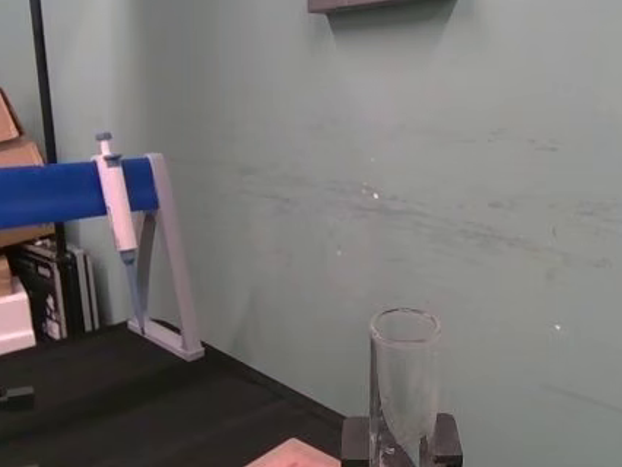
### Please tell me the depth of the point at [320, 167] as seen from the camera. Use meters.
~1.026 meters.

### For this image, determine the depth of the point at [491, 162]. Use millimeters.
~766 millimeters.

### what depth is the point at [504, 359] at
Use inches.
~31.6 inches.

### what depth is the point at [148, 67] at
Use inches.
~55.7 inches.

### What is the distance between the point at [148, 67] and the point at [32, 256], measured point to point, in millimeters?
~765 millimeters.

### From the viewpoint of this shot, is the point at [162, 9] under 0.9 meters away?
No.

